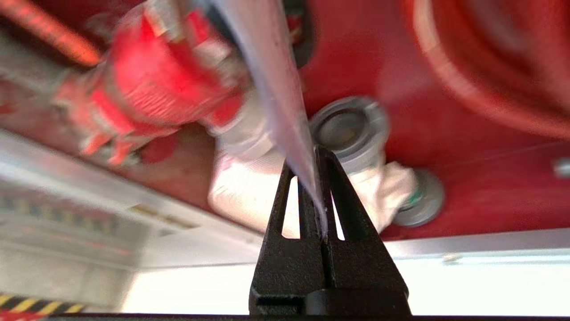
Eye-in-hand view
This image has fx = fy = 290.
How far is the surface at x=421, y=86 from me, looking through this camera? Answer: The picture puts the surface at x=421, y=86 at a depth of 37.1 cm.
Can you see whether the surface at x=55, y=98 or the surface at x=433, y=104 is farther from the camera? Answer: Between the surface at x=433, y=104 and the surface at x=55, y=98, the one that lies farther from the camera is the surface at x=433, y=104.
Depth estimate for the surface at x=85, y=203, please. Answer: The estimated depth of the surface at x=85, y=203 from the camera is 35.3 cm.
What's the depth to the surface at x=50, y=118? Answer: The surface at x=50, y=118 has a depth from the camera of 31.0 cm.
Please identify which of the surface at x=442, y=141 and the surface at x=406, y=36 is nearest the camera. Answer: Of the surface at x=442, y=141 and the surface at x=406, y=36, nearest the camera position is the surface at x=406, y=36.
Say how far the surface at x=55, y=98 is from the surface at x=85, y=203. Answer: The surface at x=85, y=203 lies at a distance from the surface at x=55, y=98 of about 12.9 cm.
